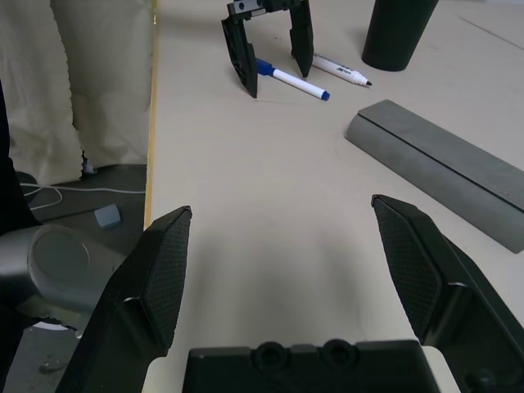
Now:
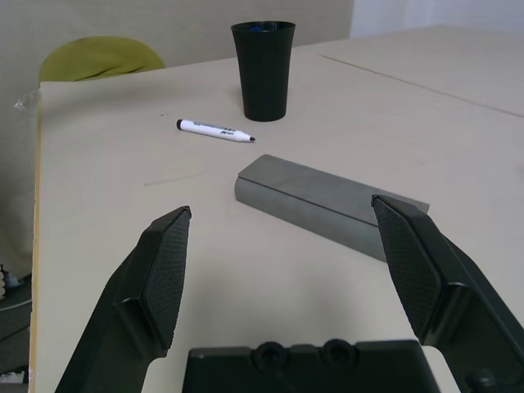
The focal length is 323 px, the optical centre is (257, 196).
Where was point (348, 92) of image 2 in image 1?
[480, 61]
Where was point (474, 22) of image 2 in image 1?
out of view
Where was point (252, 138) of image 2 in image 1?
[369, 83]
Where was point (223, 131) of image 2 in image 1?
[339, 68]
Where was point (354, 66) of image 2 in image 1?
[492, 34]
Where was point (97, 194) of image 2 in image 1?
[210, 97]
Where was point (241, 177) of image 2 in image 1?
[360, 115]
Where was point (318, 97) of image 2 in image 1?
[445, 58]
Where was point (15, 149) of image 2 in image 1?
[117, 46]
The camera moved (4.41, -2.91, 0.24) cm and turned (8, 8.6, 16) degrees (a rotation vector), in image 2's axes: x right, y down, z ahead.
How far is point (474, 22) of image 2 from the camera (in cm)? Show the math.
Match in image 1: out of view, so can't triangulate
Estimated depth ≈ 93.3 cm
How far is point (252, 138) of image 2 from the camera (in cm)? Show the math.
Match in image 1: (369, 83)
Lens distortion: small
Without the rotation = (369, 83) rotated by (-8, -8.6, -16) degrees = (288, 116)
Disparity in x = 288 − 252 = 36 px
Pixels from centre = 288 − 257 = 31 px
Depth = (focal length × move right − pixels from centre × move ahead) ÷ disparity = (323 × 4.41 − 31 × 0.24) ÷ 36 = (1424.43 − 7.44) ÷ 36 = 1416.99 ÷ 36 = 39.4 cm
